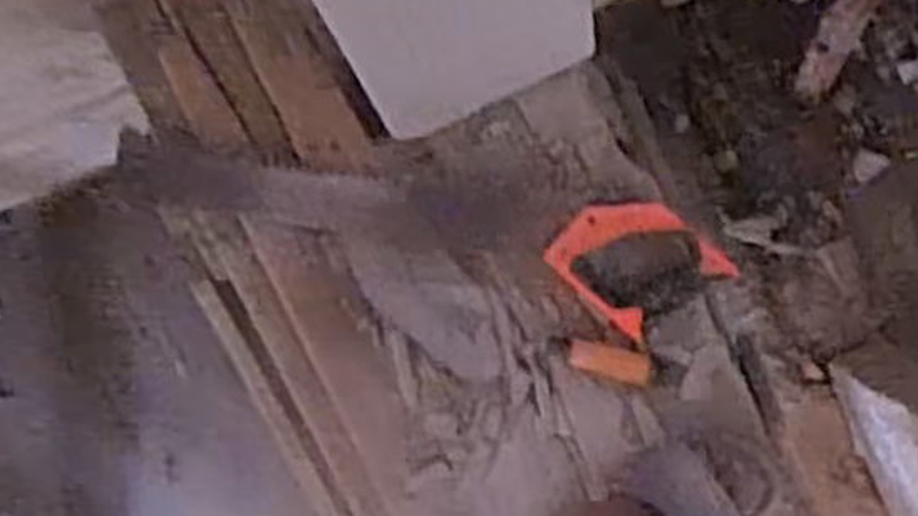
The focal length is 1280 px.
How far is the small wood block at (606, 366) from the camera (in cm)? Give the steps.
Endpoints: (567, 351), (655, 373)
Physical size ≈ 8.5 cm
Apparent size = sqrt((655 - 567)^2 + (373 - 351)^2) = 91 px
Depth = focal length * physical size / apparent size = 1280 * 8.5 / 91 = 119.6 cm
